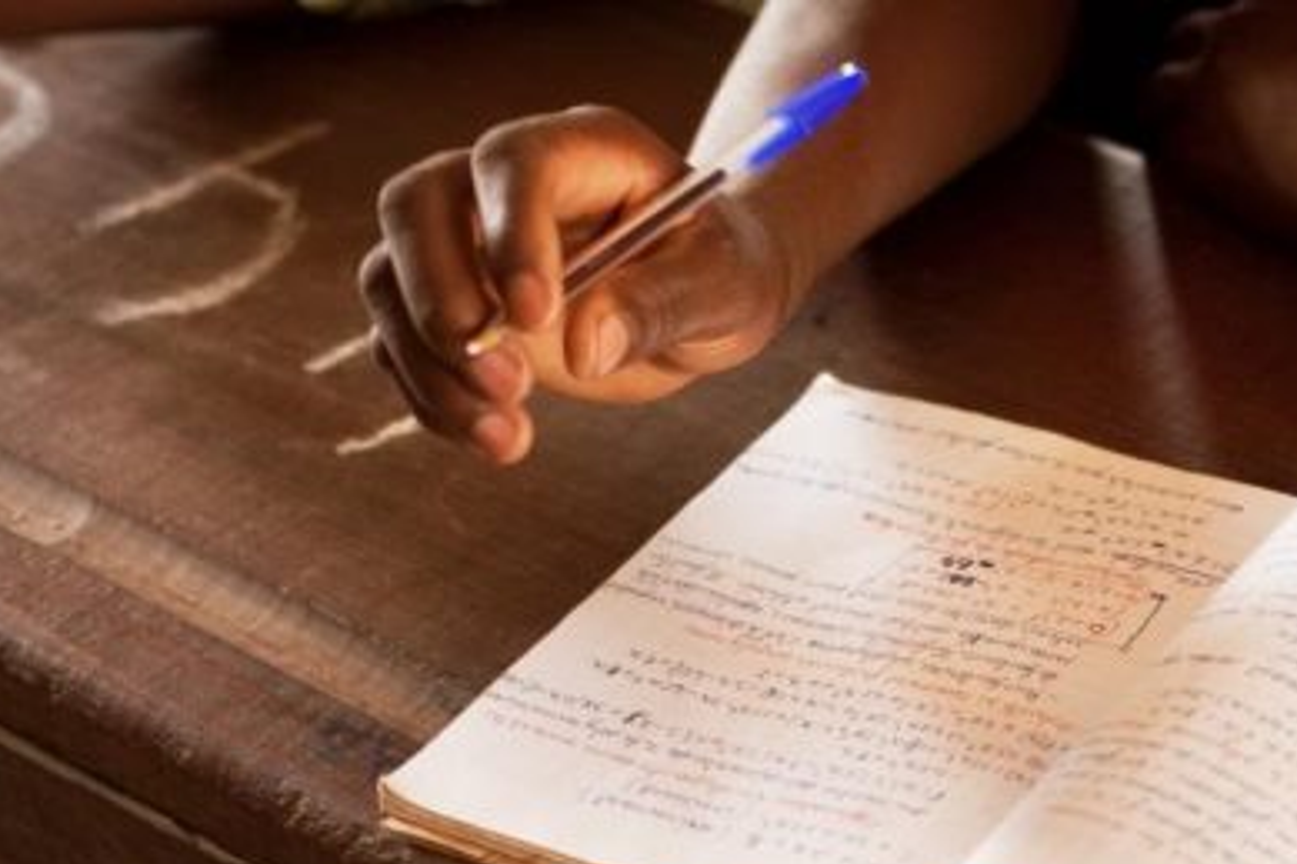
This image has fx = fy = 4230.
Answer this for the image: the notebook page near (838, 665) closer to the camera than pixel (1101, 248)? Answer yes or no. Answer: Yes.
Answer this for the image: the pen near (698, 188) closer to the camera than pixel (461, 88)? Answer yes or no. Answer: Yes.
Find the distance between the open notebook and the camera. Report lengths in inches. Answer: 36.2 inches.
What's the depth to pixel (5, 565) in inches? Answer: 41.2 inches.
